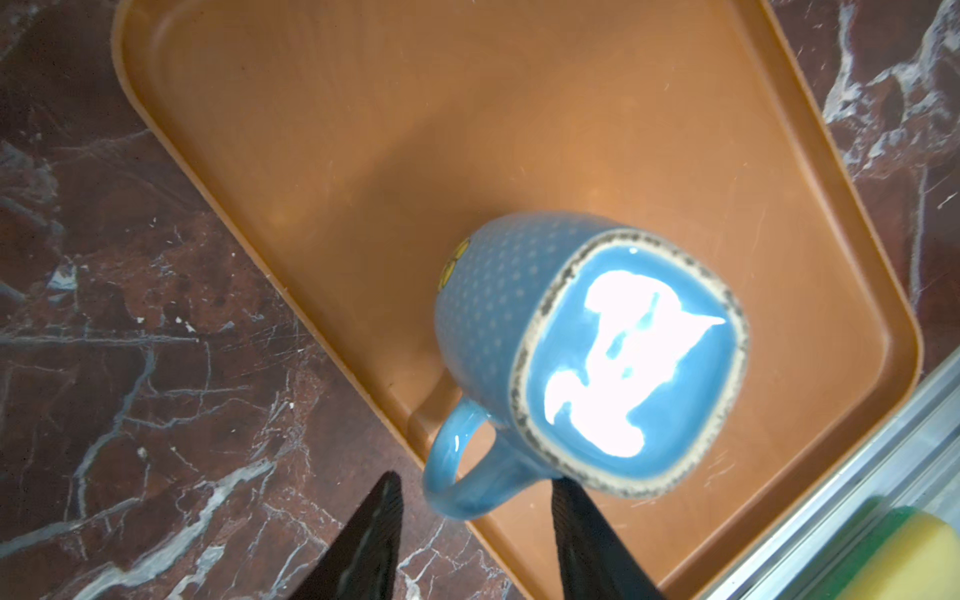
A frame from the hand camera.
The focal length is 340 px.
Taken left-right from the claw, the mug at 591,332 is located 0.024 m to the right.
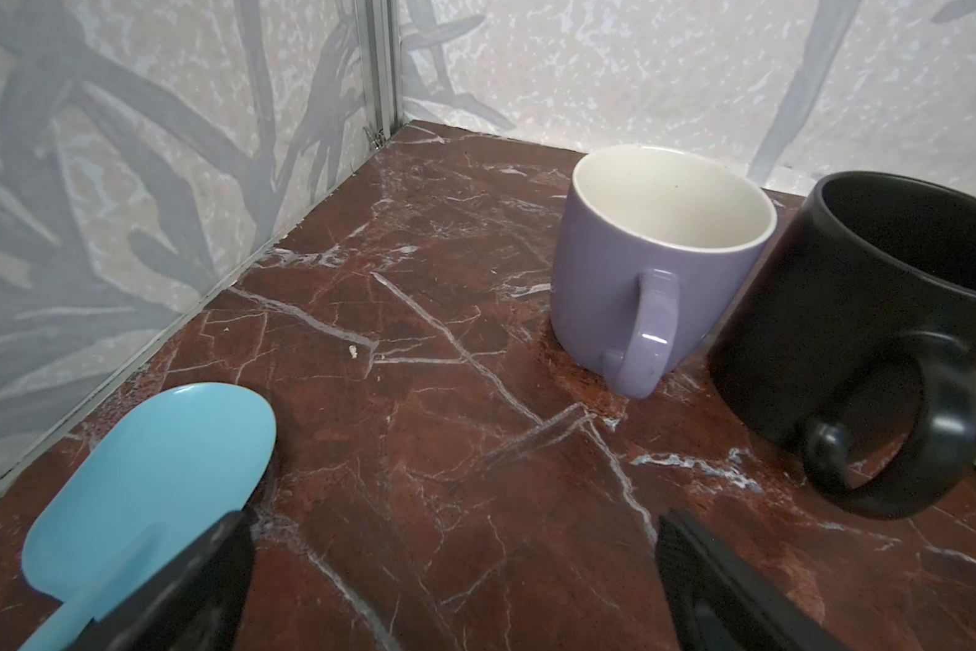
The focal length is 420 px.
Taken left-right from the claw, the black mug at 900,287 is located 0.150 m to the right.
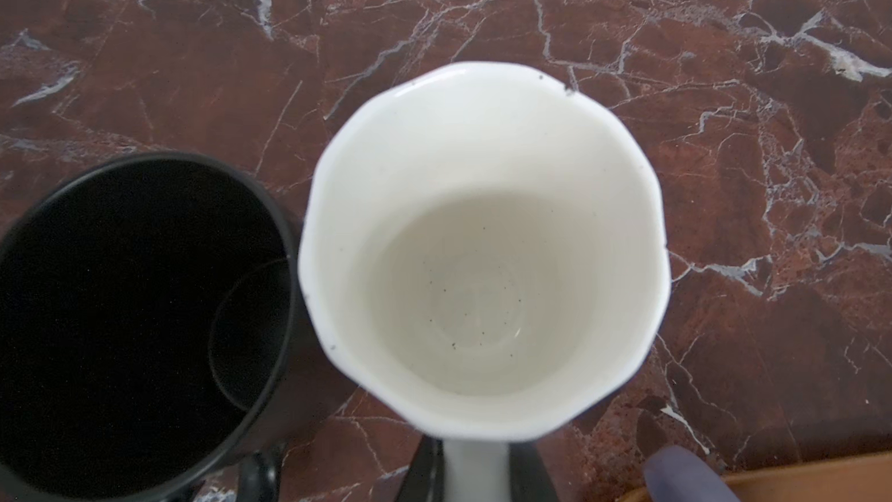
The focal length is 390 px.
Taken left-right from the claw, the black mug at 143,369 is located 0.120 m to the left.
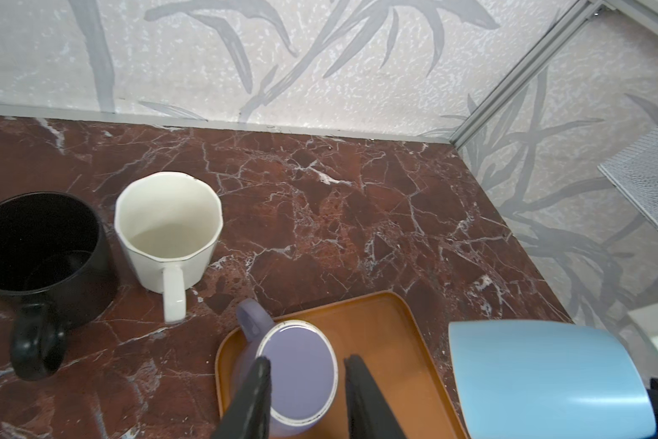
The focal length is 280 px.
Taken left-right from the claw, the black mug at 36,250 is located 0.252 m to the left.
